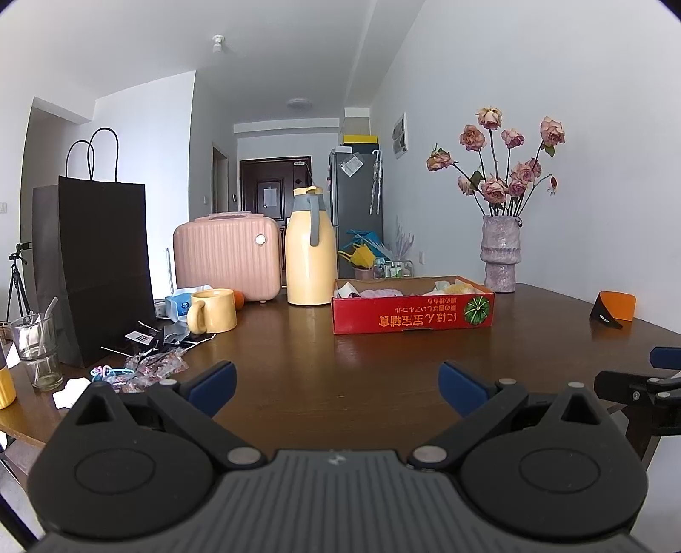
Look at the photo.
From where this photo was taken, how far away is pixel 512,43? about 82 cm
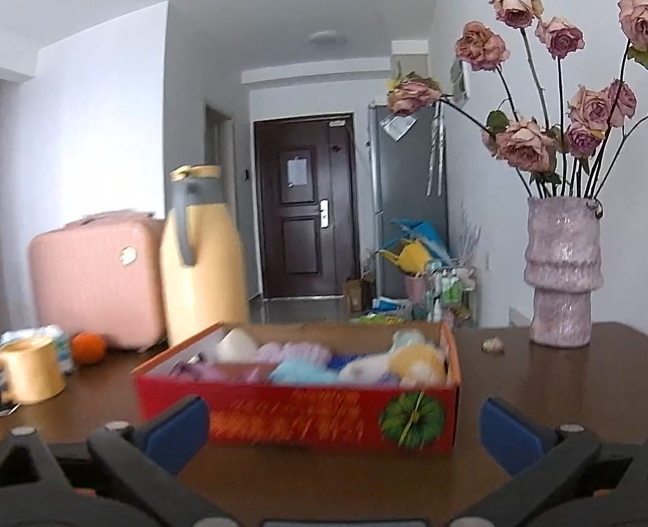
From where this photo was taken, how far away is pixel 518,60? about 129 cm
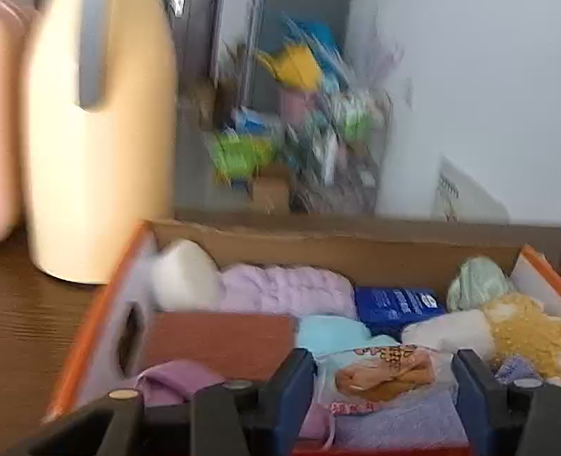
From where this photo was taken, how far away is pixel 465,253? about 42 cm
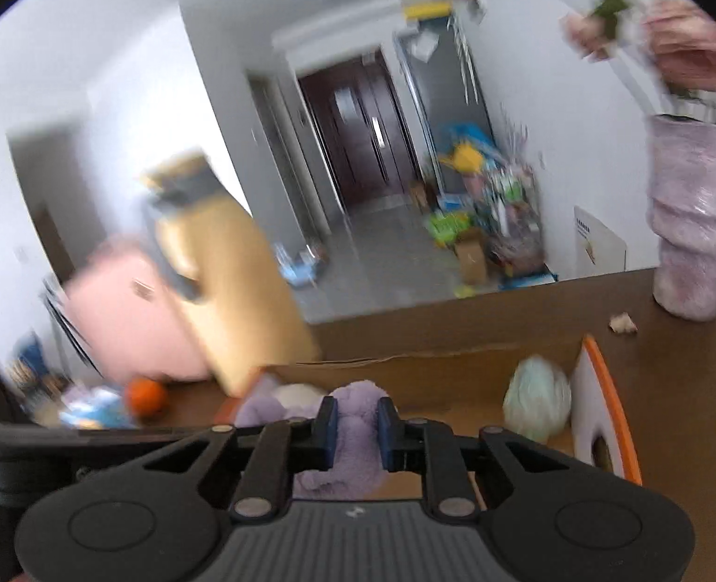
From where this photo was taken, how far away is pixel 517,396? about 24 cm
